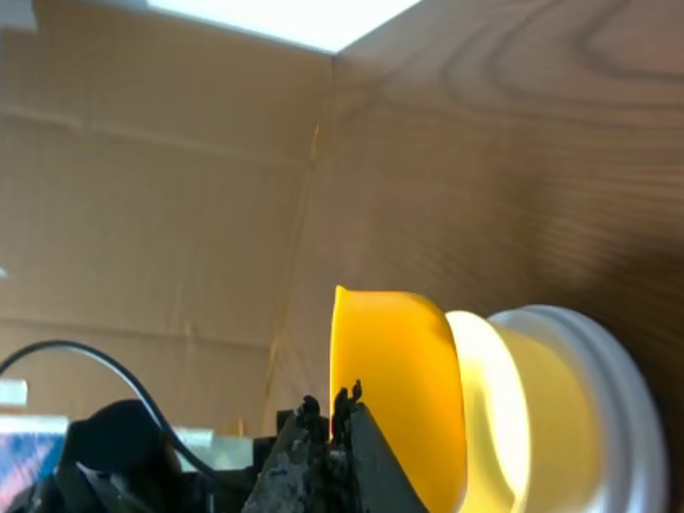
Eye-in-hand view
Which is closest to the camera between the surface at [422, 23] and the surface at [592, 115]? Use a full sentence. The nearer to the camera, of the surface at [422, 23] and the surface at [592, 115], is the surface at [592, 115].
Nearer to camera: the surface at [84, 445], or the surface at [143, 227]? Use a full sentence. Looking at the surface at [84, 445] and the surface at [143, 227], what sits nearer the lens is the surface at [84, 445].
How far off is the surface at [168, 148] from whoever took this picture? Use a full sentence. The camera is separated from the surface at [168, 148] by 97.3 centimetres.
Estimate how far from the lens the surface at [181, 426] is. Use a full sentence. The depth of the surface at [181, 426] is 110.6 centimetres.
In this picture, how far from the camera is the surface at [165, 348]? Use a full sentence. In camera coordinates, the surface at [165, 348] has a depth of 105.9 centimetres.
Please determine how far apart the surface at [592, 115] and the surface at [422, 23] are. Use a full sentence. The 3D distance between the surface at [592, 115] and the surface at [422, 23] comes to 33.9 centimetres.
